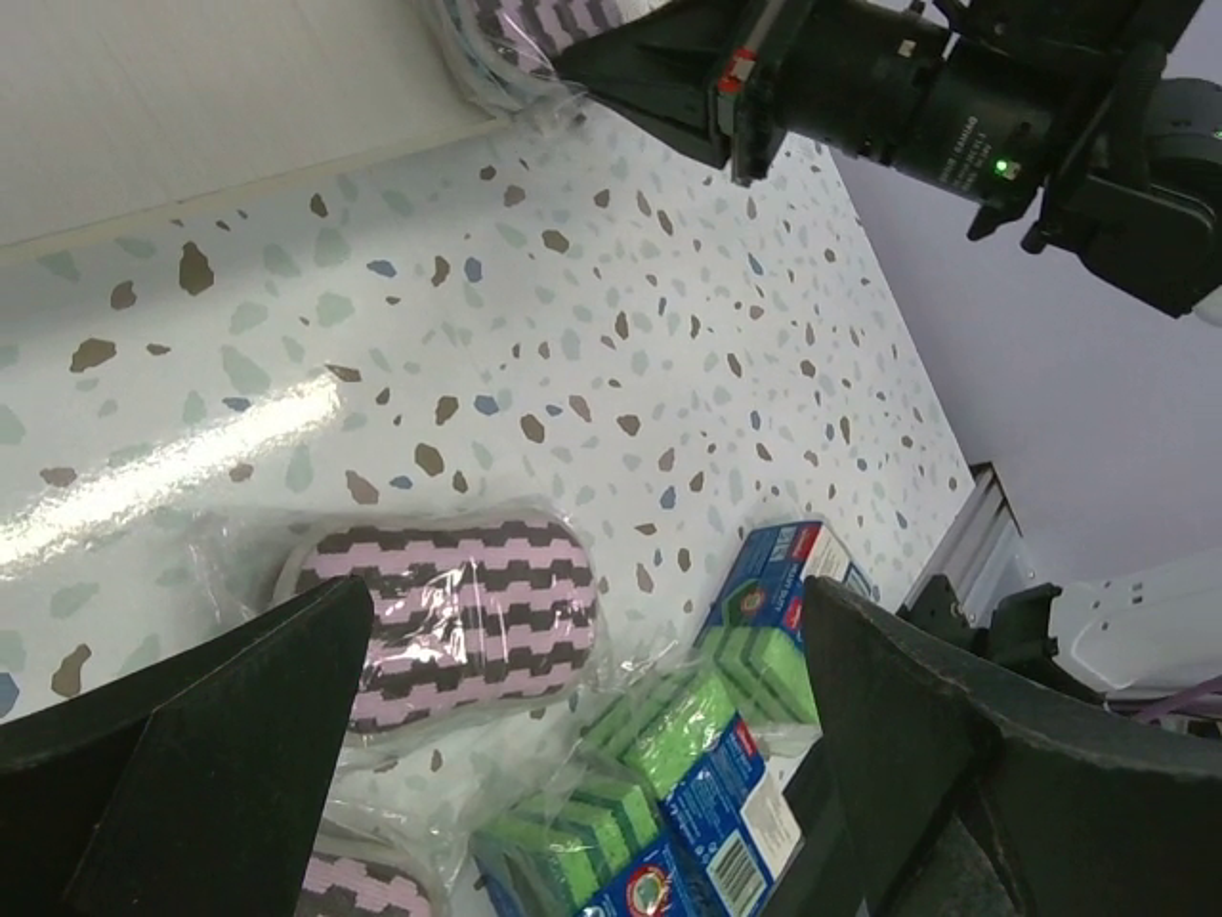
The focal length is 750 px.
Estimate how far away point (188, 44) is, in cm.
28.6
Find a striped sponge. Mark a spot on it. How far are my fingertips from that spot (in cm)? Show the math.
Where the fingertips would meet: at (581, 587), depth ~ 14.8 cm
Striped sponge: at (554, 849), depth ~ 31.7 cm
Forward = object depth - fingertip depth = 31.7 - 14.8 = 16.9 cm
Right of the fingertips ~ -2.1 cm
Down from the fingertips ~ 14.0 cm
Total distance = sqrt(forward**2 + right**2 + down**2) = sqrt(16.9**2 + (-2.1)**2 + 14.0**2) = 22.0 cm
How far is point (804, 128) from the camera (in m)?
0.33
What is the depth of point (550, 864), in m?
0.32
